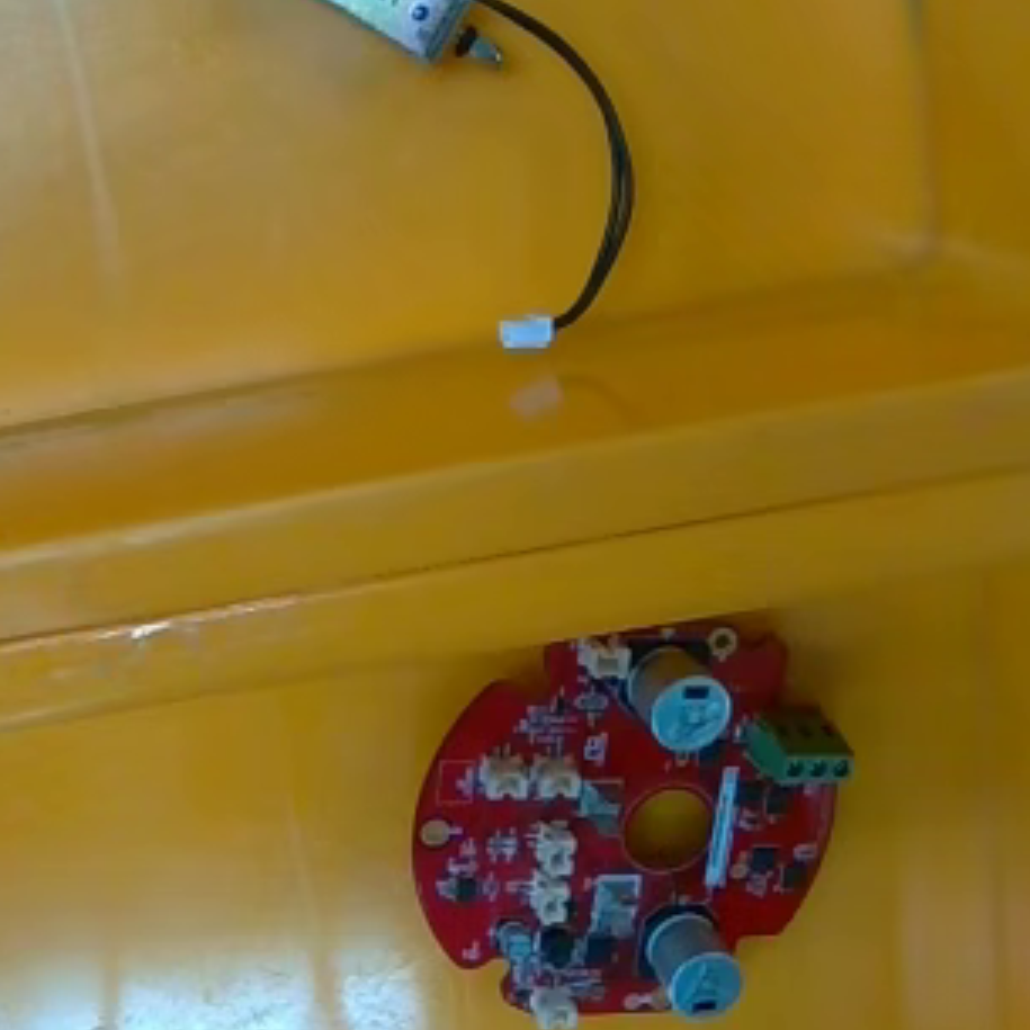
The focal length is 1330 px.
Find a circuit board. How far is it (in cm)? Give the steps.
Position in the image: (531, 835)
Edges: (418, 895), (765, 772)
Apparent size = √((765 − 418)² + (895 − 772)²) = 368 px
Actual size ≈ 7.6 cm
Distance from the camera = focal length × actual size ÷ apparent size = 1330 × 7.6 ÷ 368 = 27.5 cm
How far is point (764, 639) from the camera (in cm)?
27.0
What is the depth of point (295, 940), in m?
0.294
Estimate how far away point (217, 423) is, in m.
0.241
